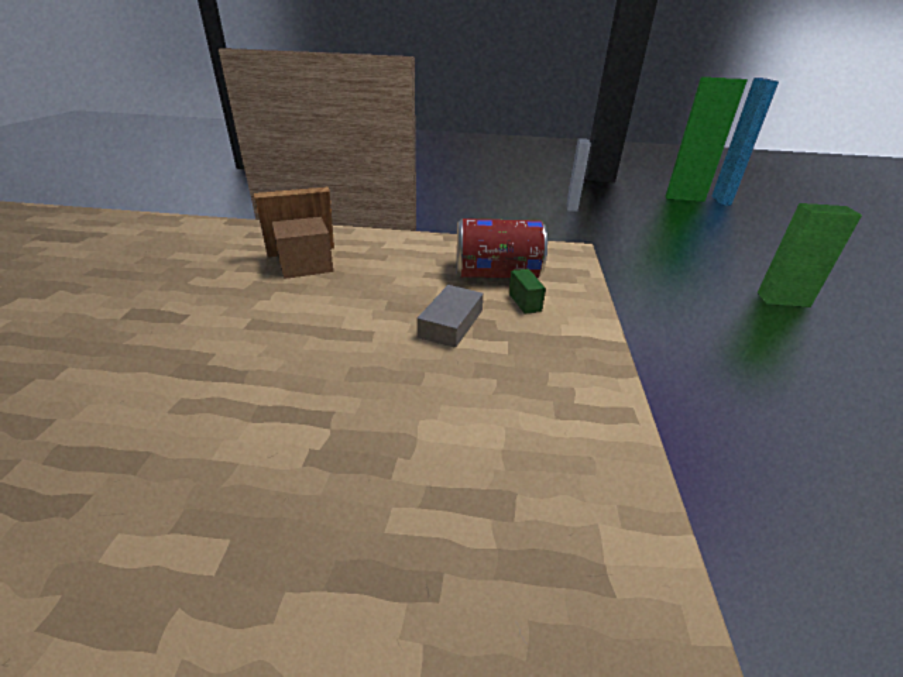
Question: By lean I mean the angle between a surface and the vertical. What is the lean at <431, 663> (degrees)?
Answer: 90°

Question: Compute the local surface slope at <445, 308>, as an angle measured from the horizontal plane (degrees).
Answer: 0°

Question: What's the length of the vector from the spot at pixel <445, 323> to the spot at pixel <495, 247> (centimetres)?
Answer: 14.5 cm

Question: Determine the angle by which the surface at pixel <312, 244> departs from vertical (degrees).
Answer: 0°

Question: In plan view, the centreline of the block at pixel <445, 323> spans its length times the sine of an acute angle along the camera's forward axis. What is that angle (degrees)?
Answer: 67°

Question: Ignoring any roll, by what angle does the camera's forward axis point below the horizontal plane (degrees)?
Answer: 35°

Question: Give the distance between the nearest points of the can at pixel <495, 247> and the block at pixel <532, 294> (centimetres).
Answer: 1.0 cm

